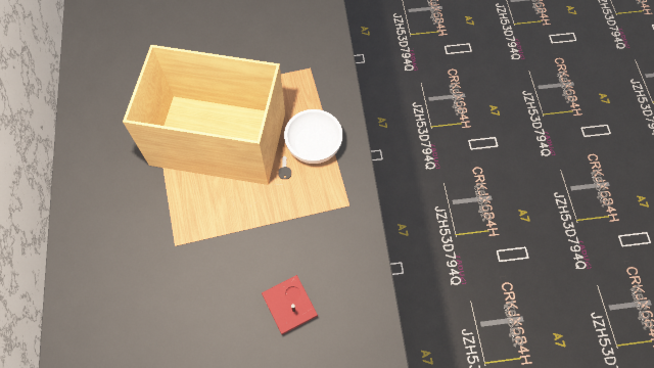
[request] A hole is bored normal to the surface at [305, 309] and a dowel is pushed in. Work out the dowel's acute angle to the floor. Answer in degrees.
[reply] 90
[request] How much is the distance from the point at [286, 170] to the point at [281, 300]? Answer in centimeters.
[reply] 22
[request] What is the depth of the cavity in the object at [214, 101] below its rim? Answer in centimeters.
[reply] 14
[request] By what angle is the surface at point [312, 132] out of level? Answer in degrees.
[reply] 1
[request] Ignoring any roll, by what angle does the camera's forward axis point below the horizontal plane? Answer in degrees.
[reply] 66
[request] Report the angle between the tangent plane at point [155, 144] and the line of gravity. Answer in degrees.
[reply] 0
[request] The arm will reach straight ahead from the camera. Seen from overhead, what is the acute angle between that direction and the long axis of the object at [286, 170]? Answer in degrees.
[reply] 3
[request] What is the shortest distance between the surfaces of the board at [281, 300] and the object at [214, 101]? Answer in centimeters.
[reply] 16
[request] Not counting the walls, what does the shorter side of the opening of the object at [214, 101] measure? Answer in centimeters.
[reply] 13
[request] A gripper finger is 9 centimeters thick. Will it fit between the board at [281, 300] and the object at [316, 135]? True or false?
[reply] True.
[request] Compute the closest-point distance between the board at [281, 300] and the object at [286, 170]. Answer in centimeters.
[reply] 17
